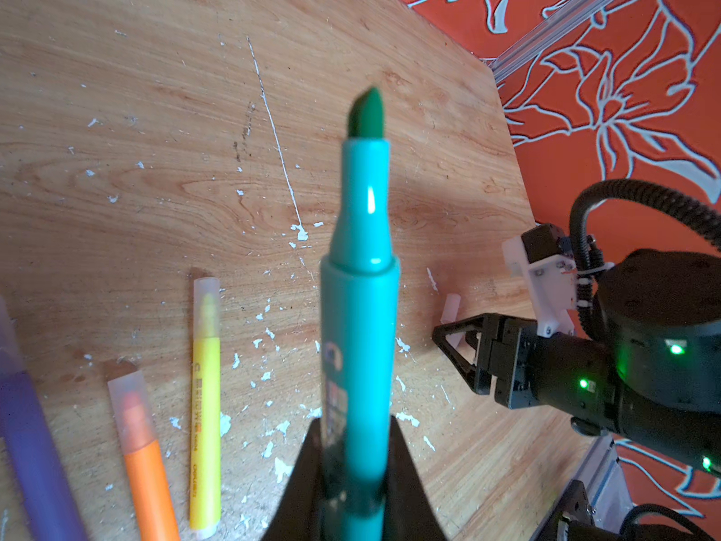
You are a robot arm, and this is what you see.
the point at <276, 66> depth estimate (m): 0.276
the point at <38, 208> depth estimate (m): 0.150
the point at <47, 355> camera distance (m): 0.142
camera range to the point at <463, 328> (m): 0.319
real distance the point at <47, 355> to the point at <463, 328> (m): 0.314
